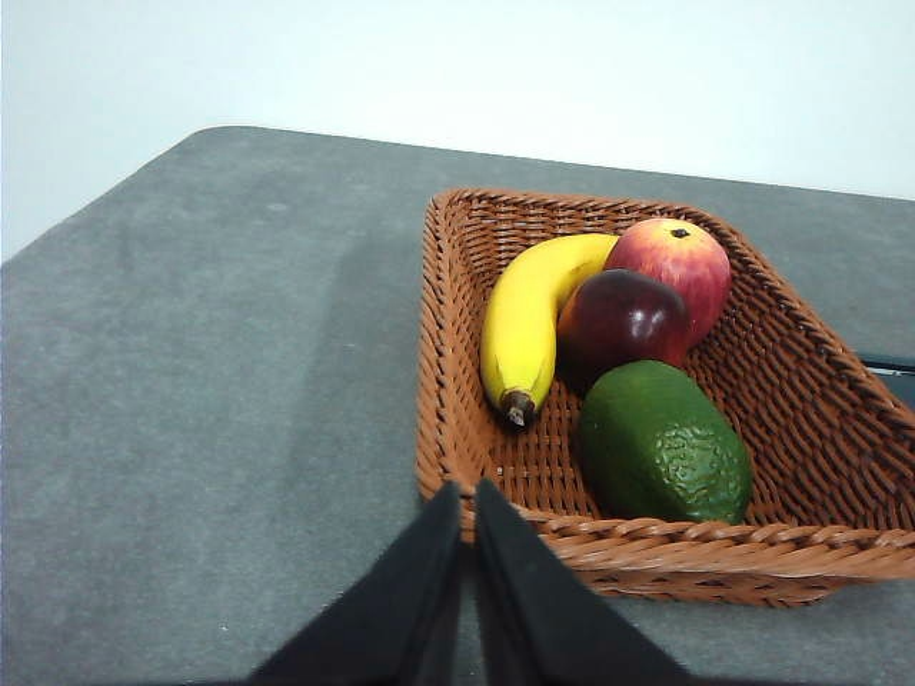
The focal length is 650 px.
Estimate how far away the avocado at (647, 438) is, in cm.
25.1
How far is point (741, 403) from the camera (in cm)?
33.1
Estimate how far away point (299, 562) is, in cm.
24.3
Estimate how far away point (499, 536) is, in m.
0.097
